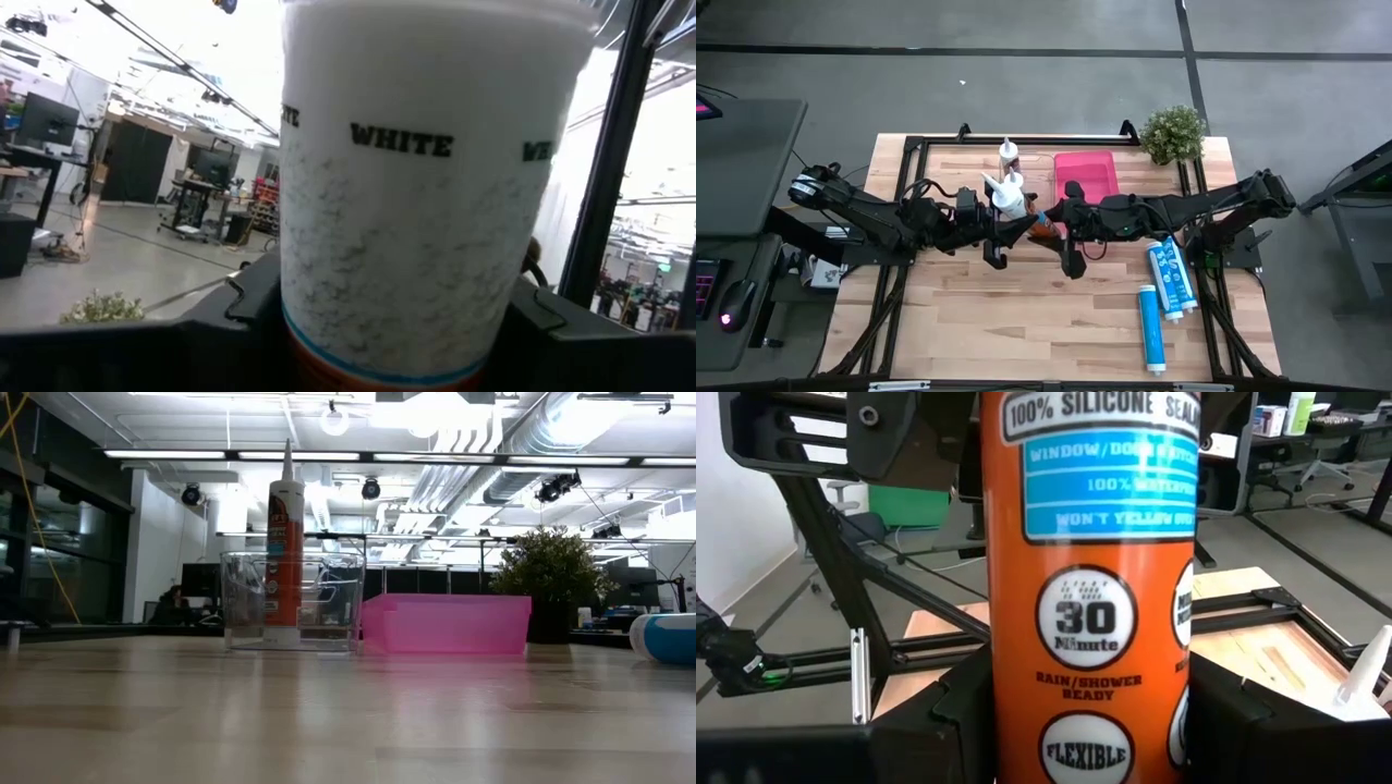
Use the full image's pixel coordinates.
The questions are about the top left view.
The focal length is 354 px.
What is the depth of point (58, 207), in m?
3.91
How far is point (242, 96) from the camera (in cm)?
499.6
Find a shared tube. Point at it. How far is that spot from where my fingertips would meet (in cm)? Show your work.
Where the fingertips would meet: pixel (383, 260), depth: about 11.0 cm
Shared tube: pixel (413, 196), depth: about 5.3 cm
Ahead = object depth - fingertip depth = 5.3 - 11.0 = -5.7 cm
Right of the fingertips: about -0.1 cm
Down from the fingertips: about -1.9 cm
Total distance = sqrt(ahead^2 + right^2 + down^2) = sqrt((-5.7)^2 + (-0.1)^2 + (-1.9)^2) = 6.0 cm
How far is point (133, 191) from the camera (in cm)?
495.5
